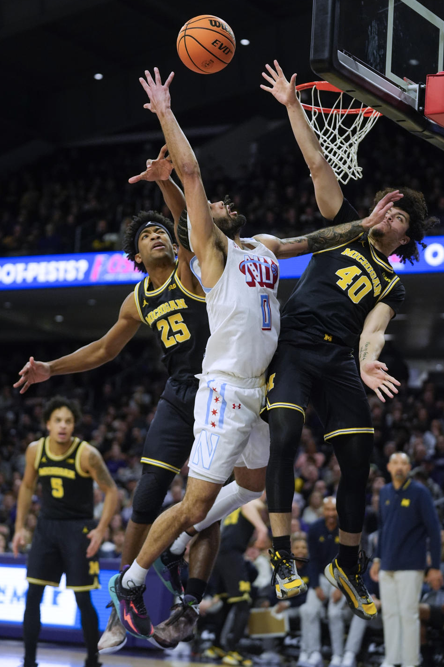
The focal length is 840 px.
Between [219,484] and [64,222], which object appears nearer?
[219,484]

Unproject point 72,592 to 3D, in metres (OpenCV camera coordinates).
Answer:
(-1.89, 3.28, 10.58)

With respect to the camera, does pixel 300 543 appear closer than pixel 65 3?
Yes

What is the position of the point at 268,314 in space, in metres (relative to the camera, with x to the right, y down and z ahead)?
(0.29, -0.12, 5.25)

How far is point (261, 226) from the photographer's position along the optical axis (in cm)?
1811

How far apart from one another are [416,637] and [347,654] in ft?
3.16

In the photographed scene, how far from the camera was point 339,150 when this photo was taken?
245 inches

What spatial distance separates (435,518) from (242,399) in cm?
433

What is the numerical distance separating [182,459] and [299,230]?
38.5ft

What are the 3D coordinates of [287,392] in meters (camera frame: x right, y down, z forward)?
(0.39, 0.35, 5.03)

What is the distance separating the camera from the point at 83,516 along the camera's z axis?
825 cm

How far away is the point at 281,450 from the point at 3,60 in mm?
21100

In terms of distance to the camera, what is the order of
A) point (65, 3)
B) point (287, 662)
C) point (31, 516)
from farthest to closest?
point (65, 3), point (31, 516), point (287, 662)

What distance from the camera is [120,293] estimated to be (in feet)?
63.8

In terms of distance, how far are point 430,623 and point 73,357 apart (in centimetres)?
519

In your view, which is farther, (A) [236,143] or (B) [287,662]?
(A) [236,143]

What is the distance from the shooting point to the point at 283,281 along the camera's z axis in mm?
17671

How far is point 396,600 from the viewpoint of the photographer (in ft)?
28.3

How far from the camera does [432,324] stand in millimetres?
20037

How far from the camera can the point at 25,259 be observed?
63.4ft

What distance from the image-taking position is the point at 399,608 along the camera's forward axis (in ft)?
28.2

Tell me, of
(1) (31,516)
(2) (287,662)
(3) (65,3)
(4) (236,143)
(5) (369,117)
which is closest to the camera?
(5) (369,117)

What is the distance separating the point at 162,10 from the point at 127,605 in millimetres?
17519
